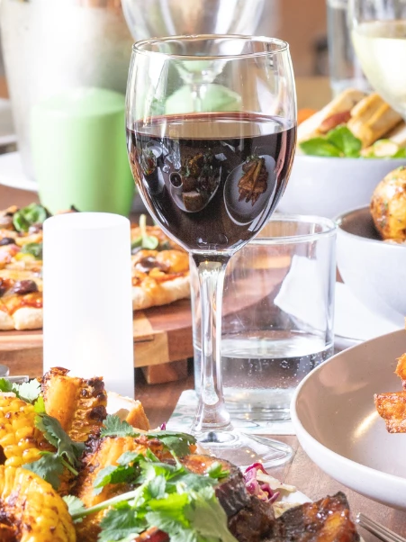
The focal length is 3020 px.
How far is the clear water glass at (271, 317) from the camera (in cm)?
154.0
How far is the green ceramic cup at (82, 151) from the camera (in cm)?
189.1
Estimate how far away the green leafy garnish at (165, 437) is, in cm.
131.9
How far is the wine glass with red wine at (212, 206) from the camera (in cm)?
142.2
